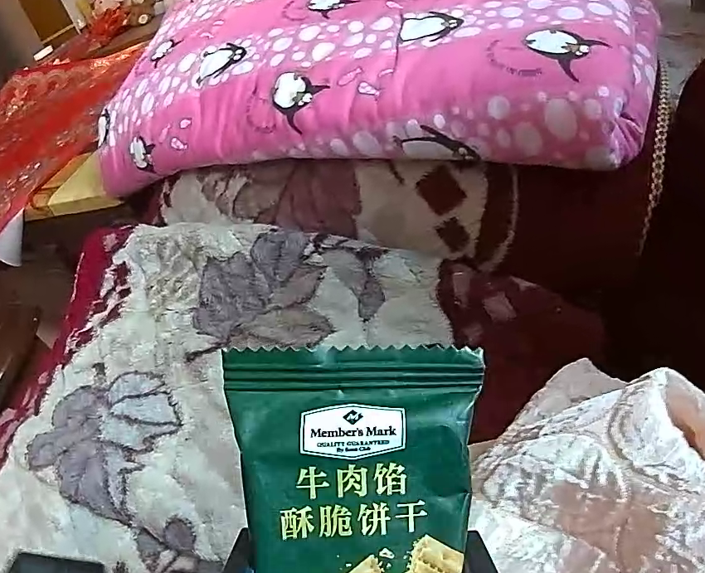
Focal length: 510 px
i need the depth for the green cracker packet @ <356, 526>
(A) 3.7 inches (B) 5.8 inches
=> (A) 3.7 inches
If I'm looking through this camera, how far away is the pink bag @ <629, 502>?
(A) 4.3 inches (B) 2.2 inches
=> (A) 4.3 inches
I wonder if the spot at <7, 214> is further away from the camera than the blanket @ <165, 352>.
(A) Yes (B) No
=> (A) Yes
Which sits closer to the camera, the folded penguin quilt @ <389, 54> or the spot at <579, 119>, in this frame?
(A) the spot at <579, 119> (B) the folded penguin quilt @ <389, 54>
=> (A) the spot at <579, 119>
